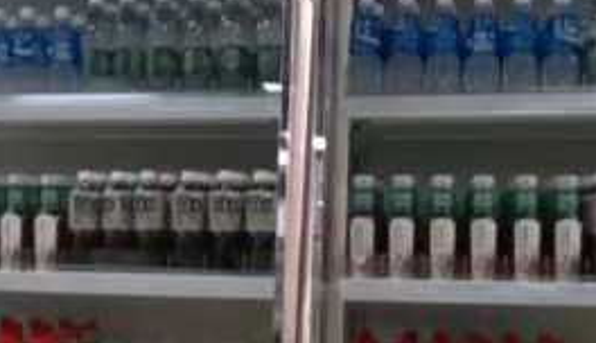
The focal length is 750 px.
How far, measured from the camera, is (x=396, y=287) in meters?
1.295

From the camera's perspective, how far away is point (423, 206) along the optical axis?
1.361 meters

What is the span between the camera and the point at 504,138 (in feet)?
5.068

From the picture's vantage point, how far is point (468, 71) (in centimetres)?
141.3

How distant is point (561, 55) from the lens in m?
1.372

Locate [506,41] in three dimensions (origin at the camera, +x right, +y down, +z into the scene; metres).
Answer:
(0.381, -0.232, 1.390)

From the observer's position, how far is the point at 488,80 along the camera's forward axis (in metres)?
1.407

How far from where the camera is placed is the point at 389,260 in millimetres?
1342

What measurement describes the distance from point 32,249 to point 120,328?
0.309m

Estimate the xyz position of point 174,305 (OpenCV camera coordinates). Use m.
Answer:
(-0.275, 0.302, 1.663)

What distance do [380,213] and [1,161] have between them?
998mm

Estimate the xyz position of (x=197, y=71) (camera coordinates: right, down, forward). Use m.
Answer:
(-0.193, -0.189, 1.488)

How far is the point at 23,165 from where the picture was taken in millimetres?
1847

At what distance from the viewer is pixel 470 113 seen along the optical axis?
137.0 cm

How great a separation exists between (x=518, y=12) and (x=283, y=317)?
2.290 feet

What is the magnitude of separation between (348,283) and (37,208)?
636 mm

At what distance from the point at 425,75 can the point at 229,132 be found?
1.355ft

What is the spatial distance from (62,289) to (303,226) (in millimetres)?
497
